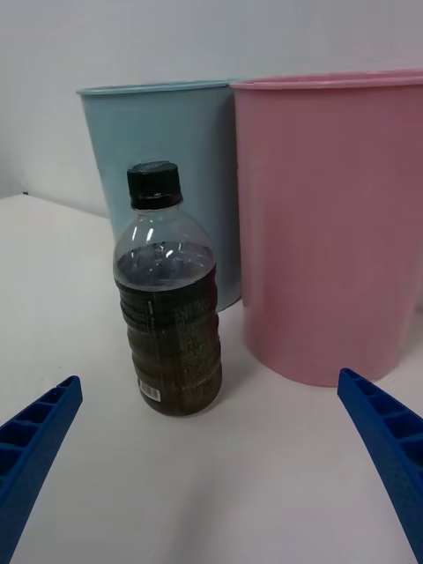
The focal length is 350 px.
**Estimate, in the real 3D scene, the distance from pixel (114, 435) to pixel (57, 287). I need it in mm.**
Around 253mm.

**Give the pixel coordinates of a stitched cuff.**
I can't see the stitched cuff here.

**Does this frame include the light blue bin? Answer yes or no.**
Yes.

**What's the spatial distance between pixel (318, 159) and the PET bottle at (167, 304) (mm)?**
Around 121mm.

